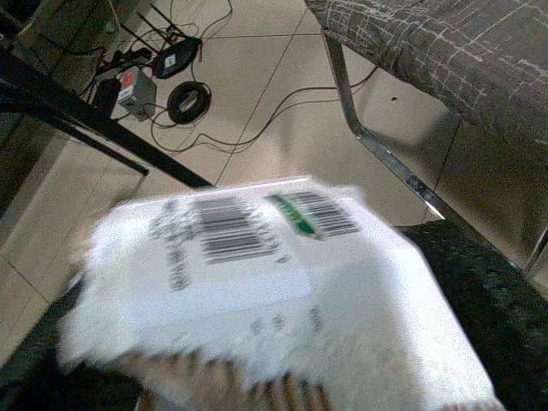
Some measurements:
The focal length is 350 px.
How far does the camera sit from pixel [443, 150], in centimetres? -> Looks like 71.3 centimetres.
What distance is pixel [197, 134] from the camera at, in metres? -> Estimated at 1.077 metres.
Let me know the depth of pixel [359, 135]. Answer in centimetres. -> Depth: 80.1 centimetres.
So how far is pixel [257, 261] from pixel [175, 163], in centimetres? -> Looks like 47.6 centimetres.
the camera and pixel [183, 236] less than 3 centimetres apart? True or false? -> false
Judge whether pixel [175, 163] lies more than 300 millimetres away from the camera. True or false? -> true
